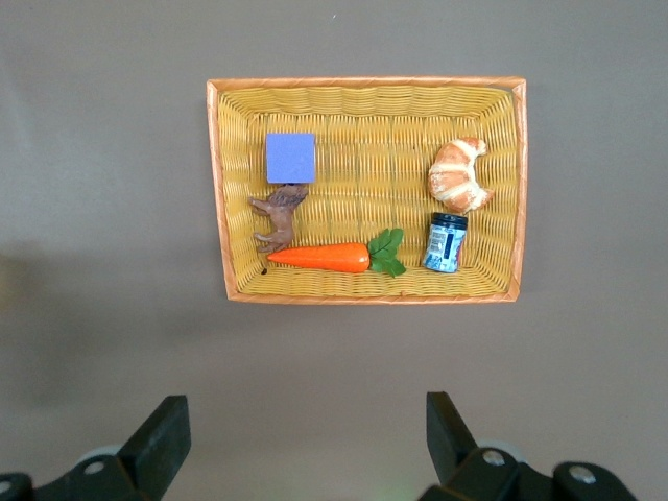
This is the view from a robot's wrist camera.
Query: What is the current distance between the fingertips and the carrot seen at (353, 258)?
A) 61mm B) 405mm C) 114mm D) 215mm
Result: B
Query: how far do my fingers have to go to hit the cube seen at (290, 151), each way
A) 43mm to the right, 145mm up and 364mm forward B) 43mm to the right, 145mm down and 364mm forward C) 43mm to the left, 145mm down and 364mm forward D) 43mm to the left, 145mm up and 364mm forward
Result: D
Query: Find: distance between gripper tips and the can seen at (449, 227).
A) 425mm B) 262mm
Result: A
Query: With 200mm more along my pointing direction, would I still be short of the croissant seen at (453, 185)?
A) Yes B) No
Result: A
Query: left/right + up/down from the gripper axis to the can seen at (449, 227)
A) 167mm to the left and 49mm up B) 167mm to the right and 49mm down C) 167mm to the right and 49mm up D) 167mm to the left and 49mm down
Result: C
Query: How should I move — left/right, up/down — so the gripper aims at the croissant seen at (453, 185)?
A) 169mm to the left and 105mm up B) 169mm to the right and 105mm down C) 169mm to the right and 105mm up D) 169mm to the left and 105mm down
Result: C
